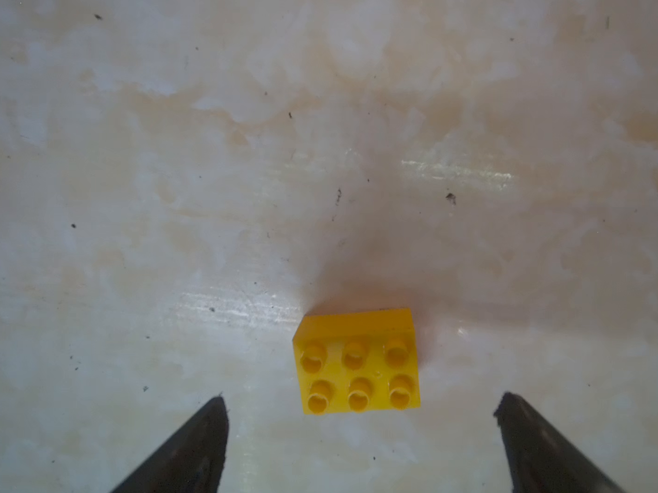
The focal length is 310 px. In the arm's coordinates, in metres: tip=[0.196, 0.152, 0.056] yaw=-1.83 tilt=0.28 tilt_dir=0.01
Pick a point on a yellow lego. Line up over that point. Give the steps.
Yellow lego: pixel (354, 351)
Where the gripper would land: (363, 363)
Gap right in the picture ≈ -0.003 m
Gap up in the picture ≈ 0.005 m
Picture right, in the arm's axes = (cos(yaw), sin(yaw)) = (cos(-1.83), sin(-1.83)) = (-0.256, -0.967)
Picture up, in the arm's axes = (-sin(yaw), cos(yaw)) = (0.967, -0.256)
Move = gap right × picture right + gap up × picture up = -0.003 × (-0.256, -0.967) + 0.005 × (0.967, -0.256) = (0.006, 0.002) m
New position = tip + move = (0.196, 0.152) + (0.006, 0.002) = (0.202, 0.154) m
Distance to move = √(0.006² + 0.002²) = 0.006 m
Lined up already (within 0.02 m)? 0.006 < 0.02, so yes
